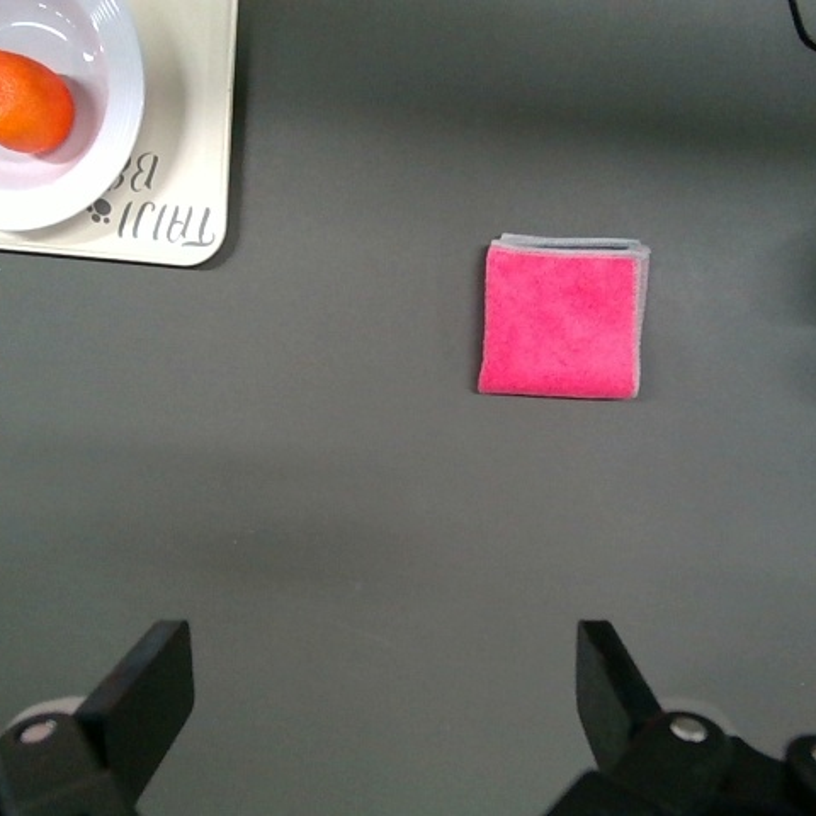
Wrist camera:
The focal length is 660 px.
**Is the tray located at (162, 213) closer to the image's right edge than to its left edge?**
no

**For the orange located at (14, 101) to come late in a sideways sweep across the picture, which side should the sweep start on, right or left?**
right

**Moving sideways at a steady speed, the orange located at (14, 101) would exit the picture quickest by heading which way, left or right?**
left

